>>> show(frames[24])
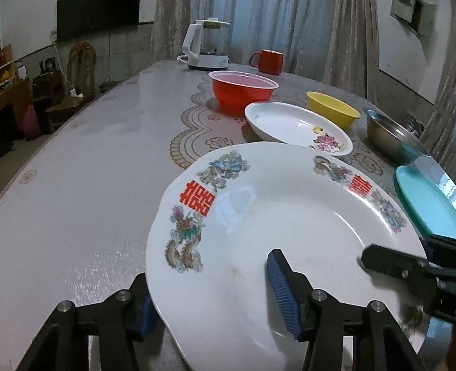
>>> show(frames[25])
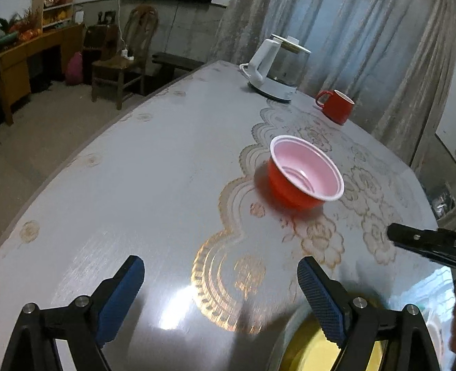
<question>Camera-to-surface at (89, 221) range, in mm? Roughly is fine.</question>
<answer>The camera is 177 millimeters from the surface at (89, 221).</answer>
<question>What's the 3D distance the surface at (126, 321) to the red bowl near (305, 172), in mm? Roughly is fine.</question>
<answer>Just about 304 millimeters.</answer>
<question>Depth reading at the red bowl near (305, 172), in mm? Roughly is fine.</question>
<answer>Roughly 312 millimeters from the viewpoint.</answer>
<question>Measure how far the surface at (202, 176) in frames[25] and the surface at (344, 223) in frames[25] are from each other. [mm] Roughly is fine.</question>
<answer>Close to 225 millimeters.</answer>
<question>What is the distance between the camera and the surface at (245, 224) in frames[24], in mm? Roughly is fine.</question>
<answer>Approximately 146 millimeters.</answer>
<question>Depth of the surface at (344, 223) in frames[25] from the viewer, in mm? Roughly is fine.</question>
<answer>It's 289 millimeters away.</answer>
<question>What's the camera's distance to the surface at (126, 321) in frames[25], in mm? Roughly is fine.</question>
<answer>I'd estimate 130 millimeters.</answer>
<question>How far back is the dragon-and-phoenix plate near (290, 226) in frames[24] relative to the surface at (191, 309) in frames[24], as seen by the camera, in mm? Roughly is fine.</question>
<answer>About 73 millimeters further away.</answer>
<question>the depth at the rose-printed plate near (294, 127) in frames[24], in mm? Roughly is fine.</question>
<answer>303 millimeters.</answer>
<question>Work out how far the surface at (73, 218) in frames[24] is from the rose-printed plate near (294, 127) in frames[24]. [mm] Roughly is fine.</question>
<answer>The distance is about 304 millimeters.</answer>
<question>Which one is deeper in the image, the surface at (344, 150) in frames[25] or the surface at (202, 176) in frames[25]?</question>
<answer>The surface at (344, 150) in frames[25] is the more distant one.</answer>
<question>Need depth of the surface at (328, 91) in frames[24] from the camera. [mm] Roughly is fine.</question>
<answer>Depth: 649 millimeters.</answer>
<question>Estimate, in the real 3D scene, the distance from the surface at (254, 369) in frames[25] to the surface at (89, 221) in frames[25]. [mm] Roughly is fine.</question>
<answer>Just about 211 millimeters.</answer>
